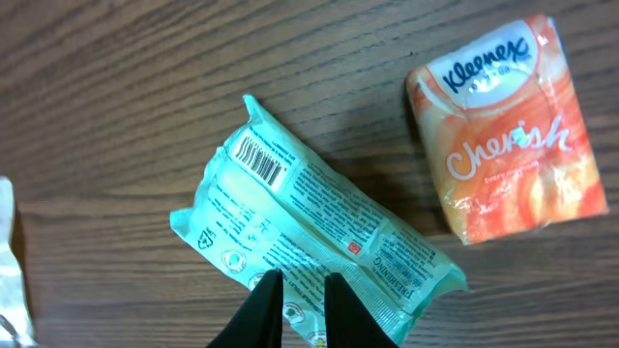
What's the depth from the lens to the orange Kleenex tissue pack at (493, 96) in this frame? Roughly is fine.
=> about 0.11 metres
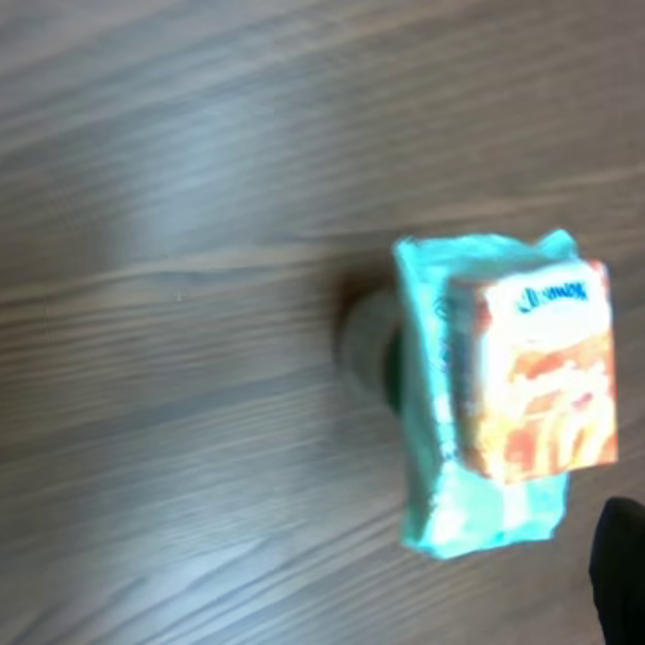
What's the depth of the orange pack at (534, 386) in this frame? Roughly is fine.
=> about 0.20 metres
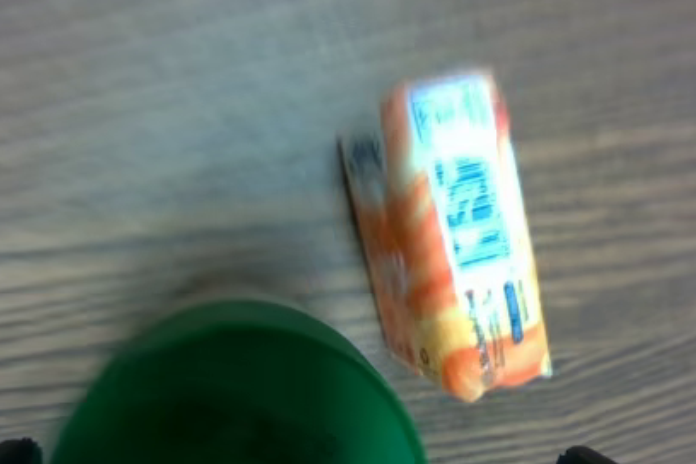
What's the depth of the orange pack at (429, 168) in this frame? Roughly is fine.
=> about 0.13 metres
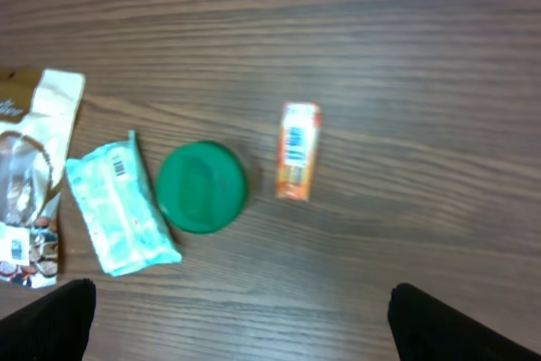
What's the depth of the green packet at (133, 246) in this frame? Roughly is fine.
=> about 0.31 metres
